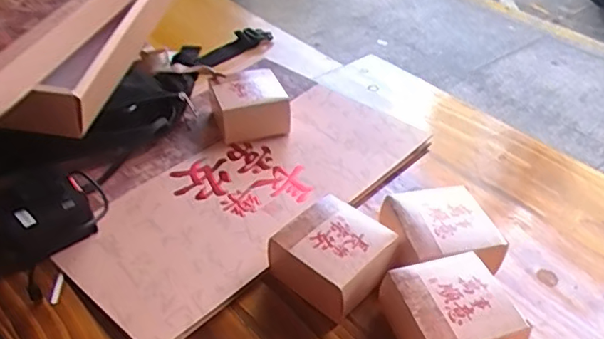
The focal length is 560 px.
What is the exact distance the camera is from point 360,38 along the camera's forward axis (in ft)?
9.34

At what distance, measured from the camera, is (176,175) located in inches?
26.15

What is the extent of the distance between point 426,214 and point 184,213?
0.842 ft

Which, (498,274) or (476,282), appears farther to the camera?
(498,274)

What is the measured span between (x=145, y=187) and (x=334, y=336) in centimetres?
28.4

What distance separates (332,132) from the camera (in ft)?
2.37

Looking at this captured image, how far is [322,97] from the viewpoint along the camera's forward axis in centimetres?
78.8

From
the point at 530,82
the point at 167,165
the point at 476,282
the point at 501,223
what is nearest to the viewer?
the point at 476,282

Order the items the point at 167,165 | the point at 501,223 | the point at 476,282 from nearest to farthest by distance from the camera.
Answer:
the point at 476,282
the point at 501,223
the point at 167,165

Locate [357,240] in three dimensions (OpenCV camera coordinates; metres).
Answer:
(0.051, 0.064, 0.511)

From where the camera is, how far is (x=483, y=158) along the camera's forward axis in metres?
0.69

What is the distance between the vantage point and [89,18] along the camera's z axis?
25.89 inches

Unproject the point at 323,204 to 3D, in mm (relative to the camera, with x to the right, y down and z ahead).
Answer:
(20, 34, 545)

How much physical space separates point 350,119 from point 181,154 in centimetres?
22.4

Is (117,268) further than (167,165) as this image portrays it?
No

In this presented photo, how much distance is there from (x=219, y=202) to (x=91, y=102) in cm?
17.3

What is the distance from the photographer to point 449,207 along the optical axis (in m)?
0.55

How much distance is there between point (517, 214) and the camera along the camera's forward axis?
620 mm

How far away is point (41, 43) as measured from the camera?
0.62m

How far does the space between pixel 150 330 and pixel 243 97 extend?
328 millimetres

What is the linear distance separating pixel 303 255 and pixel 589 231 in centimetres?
33.1

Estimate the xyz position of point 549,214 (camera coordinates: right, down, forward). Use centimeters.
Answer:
(27.8, 5.1, 63.1)
